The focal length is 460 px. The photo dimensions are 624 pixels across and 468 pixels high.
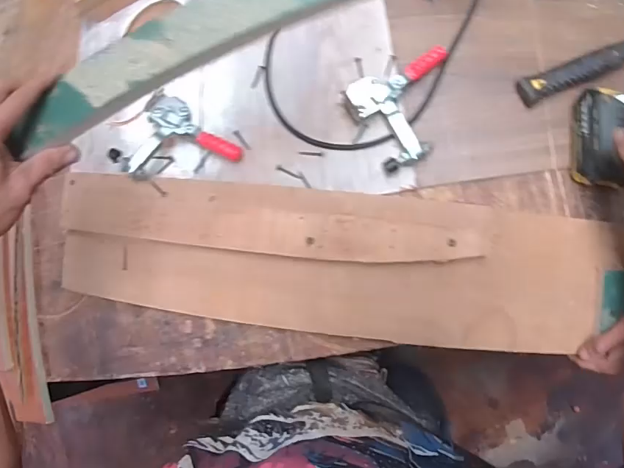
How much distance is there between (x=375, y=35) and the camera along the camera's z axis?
53.8cm

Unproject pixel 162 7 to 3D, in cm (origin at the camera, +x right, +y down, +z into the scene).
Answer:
(-23.3, -32.9, 58.8)

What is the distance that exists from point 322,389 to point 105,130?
47.7cm

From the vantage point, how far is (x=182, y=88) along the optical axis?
22.80 inches

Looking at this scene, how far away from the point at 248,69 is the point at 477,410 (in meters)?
1.162

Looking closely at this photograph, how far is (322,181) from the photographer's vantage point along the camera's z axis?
1.758 ft

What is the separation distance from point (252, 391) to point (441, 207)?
32.8 cm

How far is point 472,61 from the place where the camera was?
515 mm

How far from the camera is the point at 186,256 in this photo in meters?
0.525

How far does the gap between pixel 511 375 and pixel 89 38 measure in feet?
4.423

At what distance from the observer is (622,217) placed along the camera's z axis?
0.471 m

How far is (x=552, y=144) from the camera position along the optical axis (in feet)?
1.618

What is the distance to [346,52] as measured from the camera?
0.539 m

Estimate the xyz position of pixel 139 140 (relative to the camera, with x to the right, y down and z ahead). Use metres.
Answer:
(-0.236, -0.122, 0.571)

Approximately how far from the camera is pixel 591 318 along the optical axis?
447mm

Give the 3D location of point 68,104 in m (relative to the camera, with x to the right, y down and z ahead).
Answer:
(-0.193, -0.097, 0.305)
